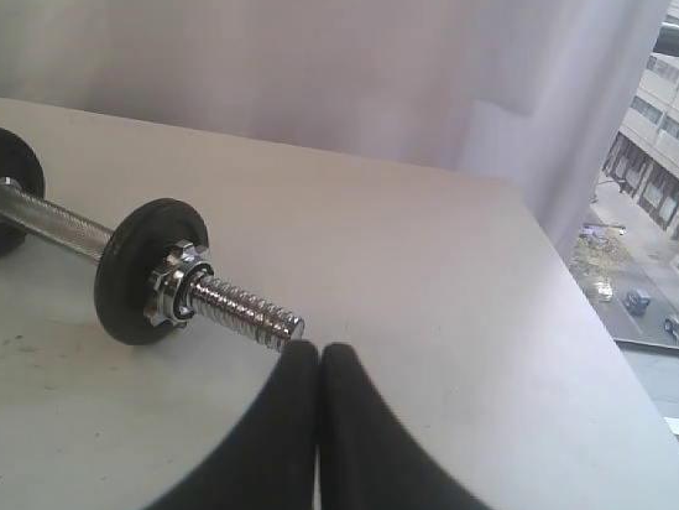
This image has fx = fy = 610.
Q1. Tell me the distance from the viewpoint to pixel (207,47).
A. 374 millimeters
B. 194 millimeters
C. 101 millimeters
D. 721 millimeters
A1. D

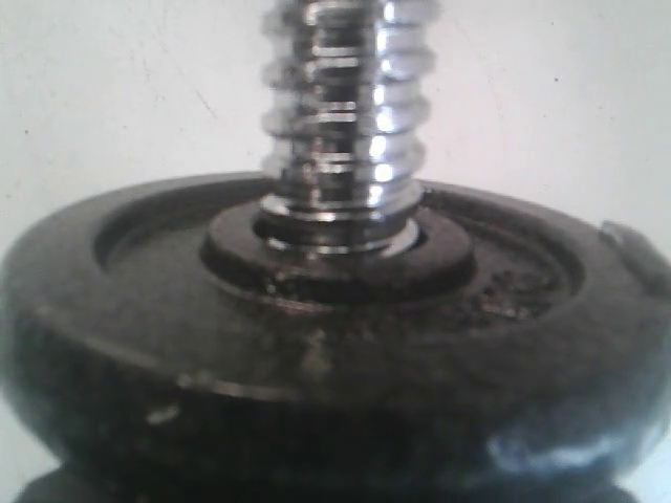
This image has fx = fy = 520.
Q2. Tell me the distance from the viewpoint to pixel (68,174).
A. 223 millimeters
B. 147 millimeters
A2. B

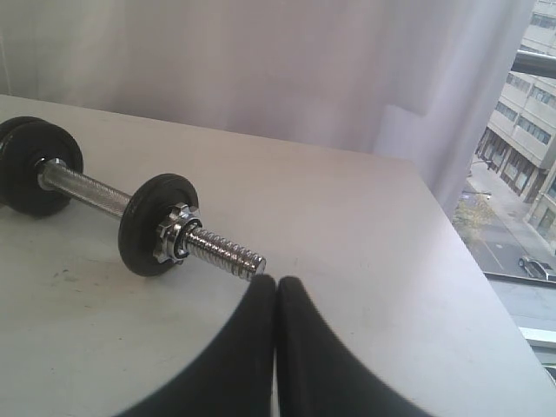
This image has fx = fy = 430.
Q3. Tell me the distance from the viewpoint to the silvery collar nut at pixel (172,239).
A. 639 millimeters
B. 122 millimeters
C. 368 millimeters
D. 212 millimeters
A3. C

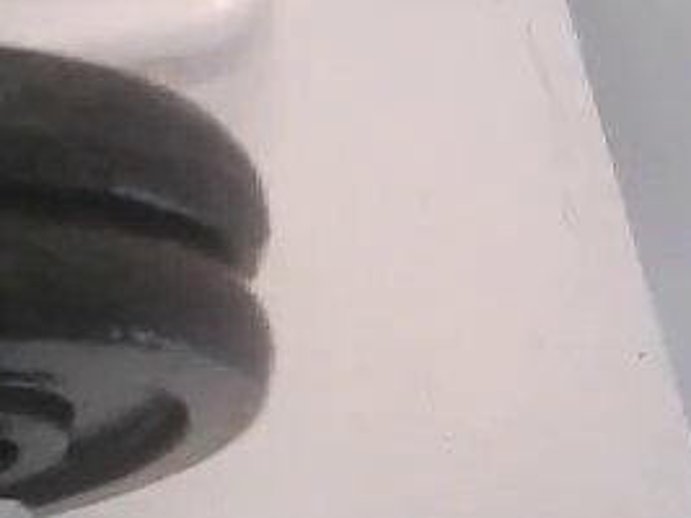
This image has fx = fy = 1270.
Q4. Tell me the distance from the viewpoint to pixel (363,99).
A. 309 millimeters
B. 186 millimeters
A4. A

